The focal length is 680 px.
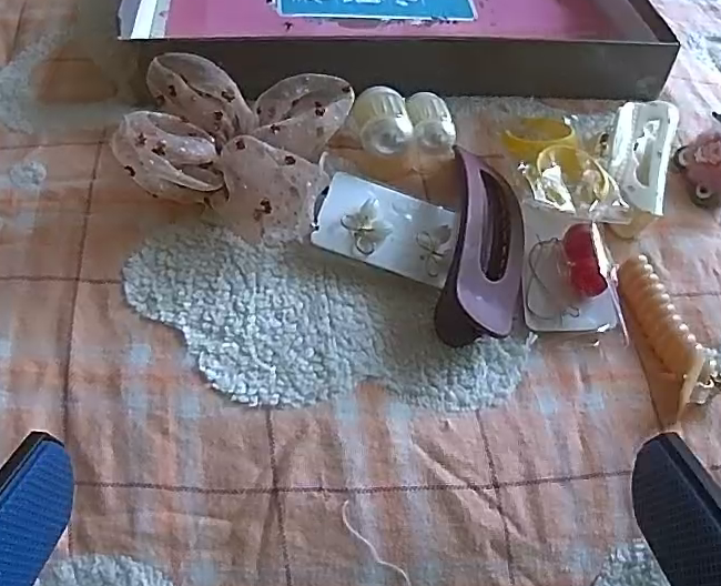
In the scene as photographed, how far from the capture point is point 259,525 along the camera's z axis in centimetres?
22.4

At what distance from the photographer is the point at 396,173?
308mm

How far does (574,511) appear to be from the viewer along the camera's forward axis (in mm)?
236

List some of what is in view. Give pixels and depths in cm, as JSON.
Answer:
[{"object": "earring card", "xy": [381, 235], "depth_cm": 28.0}, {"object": "dotted fabric bow", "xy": [227, 153], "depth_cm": 26.7}, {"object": "maroon hair clip", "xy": [480, 248], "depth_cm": 27.0}, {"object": "orange spiral clip", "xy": [664, 325], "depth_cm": 27.0}]

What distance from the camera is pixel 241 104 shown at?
0.949 ft

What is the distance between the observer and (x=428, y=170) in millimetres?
309

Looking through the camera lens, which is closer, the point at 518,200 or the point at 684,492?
the point at 684,492

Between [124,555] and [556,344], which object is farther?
[556,344]

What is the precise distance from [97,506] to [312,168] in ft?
0.498

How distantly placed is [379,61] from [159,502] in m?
0.226

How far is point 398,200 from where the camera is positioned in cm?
29.4

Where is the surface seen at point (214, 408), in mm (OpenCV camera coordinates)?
(-53, 42, 242)

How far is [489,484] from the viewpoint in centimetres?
23.7

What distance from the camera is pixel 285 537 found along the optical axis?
8.77 inches

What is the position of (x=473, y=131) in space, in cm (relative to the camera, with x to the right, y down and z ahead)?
(5.7, -8.1, 33.6)

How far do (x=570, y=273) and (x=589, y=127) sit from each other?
0.108 meters

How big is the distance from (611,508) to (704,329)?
97 millimetres

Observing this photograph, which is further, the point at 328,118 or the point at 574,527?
the point at 328,118
